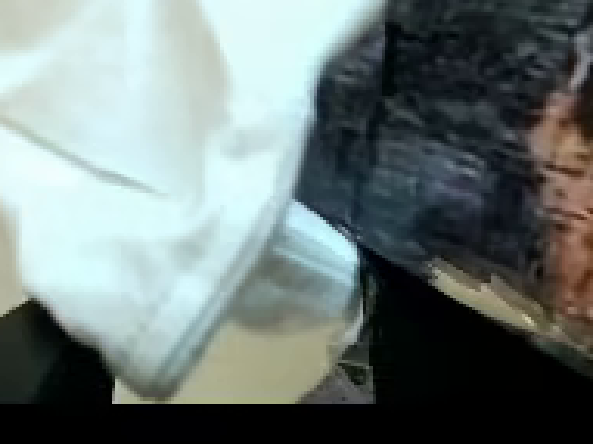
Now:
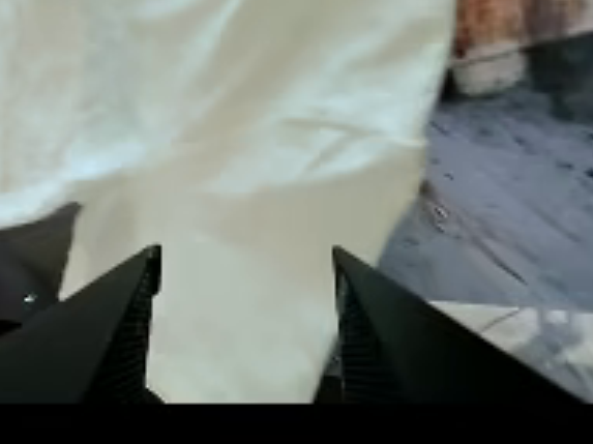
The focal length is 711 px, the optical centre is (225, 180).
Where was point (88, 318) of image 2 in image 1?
on the gripper
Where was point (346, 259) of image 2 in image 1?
on the gripper
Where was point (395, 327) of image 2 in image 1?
on the gripper
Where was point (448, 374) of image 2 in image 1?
on the gripper
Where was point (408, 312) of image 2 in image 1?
on the gripper
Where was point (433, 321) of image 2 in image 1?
on the gripper
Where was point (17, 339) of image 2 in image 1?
on the gripper
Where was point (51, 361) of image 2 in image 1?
on the gripper
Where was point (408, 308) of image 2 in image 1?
on the gripper
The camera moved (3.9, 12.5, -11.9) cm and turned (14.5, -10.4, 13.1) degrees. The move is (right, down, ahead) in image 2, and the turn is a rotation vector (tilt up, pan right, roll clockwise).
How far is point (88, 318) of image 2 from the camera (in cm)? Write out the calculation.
Match in image 1: it moves with the camera, so can't triangulate
Depth ≈ 12.5 cm
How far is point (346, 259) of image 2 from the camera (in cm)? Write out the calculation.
Match in image 1: it moves with the camera, so can't triangulate
Depth ≈ 15.7 cm
